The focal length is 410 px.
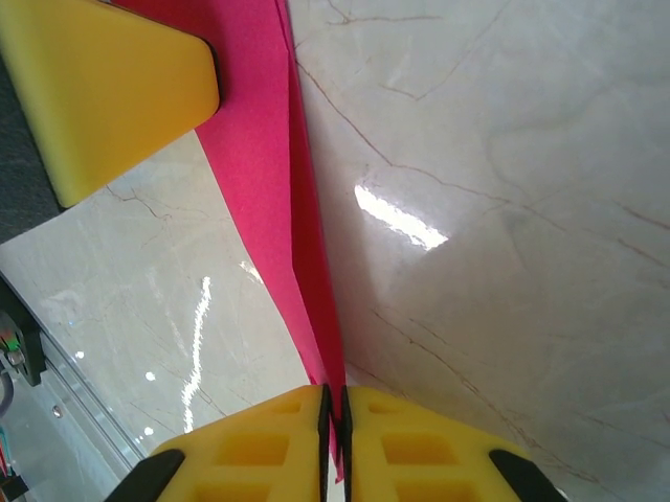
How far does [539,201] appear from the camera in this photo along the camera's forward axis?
0.201ft

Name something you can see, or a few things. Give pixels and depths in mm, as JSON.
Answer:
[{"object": "paper", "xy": [262, 157], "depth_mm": 91}]

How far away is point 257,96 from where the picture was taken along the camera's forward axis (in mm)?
86

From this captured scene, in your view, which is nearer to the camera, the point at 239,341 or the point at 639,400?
the point at 639,400

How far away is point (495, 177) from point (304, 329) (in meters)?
0.060

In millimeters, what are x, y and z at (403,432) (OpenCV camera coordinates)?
(13, 31, 70)

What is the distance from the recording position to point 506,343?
7.2 cm

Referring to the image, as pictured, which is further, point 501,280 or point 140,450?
point 140,450

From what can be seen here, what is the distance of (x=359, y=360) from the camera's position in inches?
3.78

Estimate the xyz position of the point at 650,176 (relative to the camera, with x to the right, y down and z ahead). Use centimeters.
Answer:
(4.1, -1.0, 5.2)

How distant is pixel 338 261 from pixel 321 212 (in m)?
0.011

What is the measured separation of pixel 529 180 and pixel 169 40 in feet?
0.225

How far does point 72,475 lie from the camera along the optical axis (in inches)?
14.20

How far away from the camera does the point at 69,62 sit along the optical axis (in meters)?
0.064

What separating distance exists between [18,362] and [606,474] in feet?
1.142

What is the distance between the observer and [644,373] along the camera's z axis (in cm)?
6.0

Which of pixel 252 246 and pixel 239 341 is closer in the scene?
pixel 252 246

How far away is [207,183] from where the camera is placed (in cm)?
10.9
